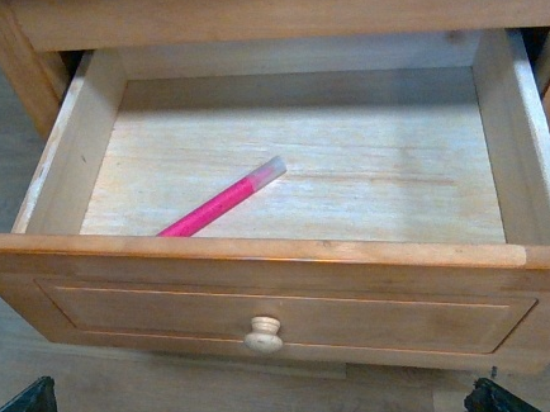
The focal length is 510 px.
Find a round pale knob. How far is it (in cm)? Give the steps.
Position in the image: (264, 341)
Edge pixels: (263, 317), (263, 353)
Span in pixels = 353 - 317 = 36 px
True span ≈ 2.2 cm
Depth = focal length * true span / span in pixels = 510 * 2.2 / 36 = 31.2 cm
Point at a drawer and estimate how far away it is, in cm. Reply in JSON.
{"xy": [455, 287], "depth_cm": 26.0}
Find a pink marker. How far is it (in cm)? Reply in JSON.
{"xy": [204, 214], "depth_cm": 40.1}
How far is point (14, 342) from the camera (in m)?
0.716
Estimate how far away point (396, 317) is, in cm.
29.7
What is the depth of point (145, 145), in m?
0.453
